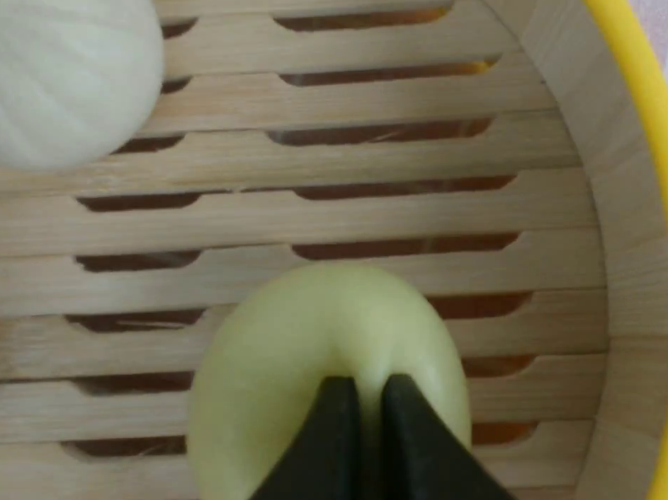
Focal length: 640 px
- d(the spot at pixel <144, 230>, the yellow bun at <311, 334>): 0.060 metres
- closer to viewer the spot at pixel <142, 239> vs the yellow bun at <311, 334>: the yellow bun at <311, 334>
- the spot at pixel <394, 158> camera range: 0.156 metres
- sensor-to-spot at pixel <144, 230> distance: 0.156 metres
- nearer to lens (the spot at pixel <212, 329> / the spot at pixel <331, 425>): the spot at pixel <331, 425>
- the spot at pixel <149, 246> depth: 0.155 metres
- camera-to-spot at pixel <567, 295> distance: 0.148 metres
